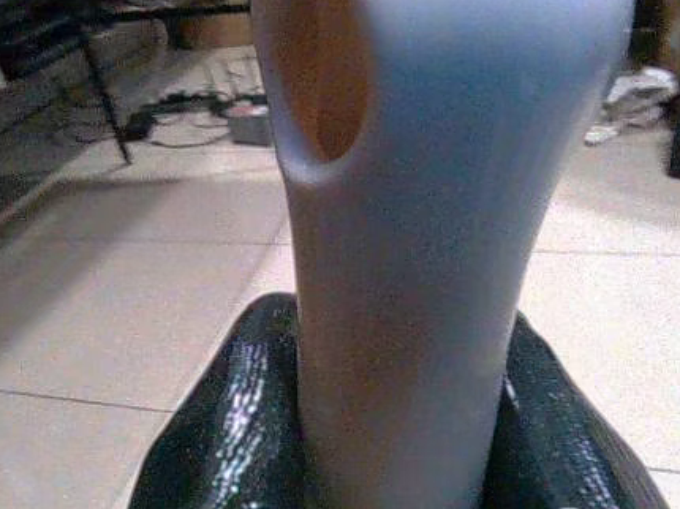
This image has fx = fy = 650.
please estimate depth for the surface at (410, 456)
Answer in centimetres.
6.0 cm
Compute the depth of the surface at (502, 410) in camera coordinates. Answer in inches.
2.6 in
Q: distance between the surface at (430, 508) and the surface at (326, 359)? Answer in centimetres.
1.9 cm
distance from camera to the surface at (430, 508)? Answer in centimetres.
6.3 cm
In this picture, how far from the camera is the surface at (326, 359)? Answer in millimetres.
58 mm
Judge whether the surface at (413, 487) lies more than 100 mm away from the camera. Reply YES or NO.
NO
